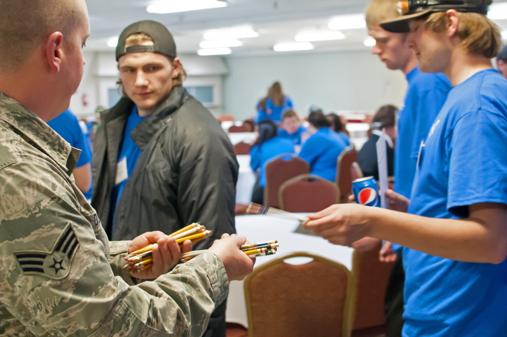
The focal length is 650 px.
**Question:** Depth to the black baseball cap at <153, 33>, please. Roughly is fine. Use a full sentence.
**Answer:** From the viewpoint of this photo, the black baseball cap at <153, 33> is 1.8 m away.

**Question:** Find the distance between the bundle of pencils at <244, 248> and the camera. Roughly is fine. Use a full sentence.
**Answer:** The distance from the camera to the bundle of pencils at <244, 248> is 1.3 m.

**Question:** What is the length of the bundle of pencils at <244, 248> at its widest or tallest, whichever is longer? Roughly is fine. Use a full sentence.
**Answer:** The longest visible dimension of the bundle of pencils at <244, 248> is 0.2 m.

